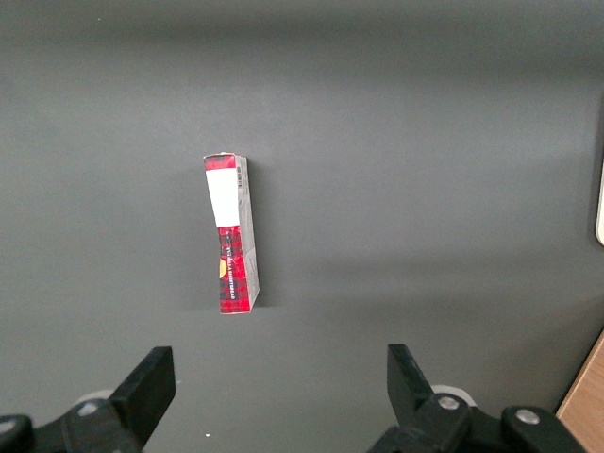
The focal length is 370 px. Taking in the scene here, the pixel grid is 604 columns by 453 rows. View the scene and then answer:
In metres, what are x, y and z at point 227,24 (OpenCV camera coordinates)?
(-0.101, -0.273, 0.479)

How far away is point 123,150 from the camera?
50.7 centimetres

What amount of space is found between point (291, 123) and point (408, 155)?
16.8cm

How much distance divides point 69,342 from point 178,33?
18.98 inches

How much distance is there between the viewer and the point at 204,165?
0.535m

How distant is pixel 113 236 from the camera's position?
0.529 meters

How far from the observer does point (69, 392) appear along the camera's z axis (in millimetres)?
595

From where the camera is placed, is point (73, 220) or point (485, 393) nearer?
point (73, 220)

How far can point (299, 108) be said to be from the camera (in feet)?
1.635

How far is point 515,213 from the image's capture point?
52.6 cm

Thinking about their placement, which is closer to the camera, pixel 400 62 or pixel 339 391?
pixel 400 62

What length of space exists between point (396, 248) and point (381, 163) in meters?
0.125

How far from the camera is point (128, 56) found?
19.12 inches

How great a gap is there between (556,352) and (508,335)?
0.085m

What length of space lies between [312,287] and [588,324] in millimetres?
428

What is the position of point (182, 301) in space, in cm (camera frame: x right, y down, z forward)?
(-18.3, 10.5, 54.8)

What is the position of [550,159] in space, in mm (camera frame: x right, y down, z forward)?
(347, -101, 513)

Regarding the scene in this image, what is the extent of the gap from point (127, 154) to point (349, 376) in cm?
46.6

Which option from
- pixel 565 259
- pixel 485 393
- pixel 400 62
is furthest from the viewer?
pixel 485 393

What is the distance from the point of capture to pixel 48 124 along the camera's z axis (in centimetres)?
50.2

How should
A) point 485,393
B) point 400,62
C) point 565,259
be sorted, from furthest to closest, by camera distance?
1. point 485,393
2. point 565,259
3. point 400,62

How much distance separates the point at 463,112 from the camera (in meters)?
0.499
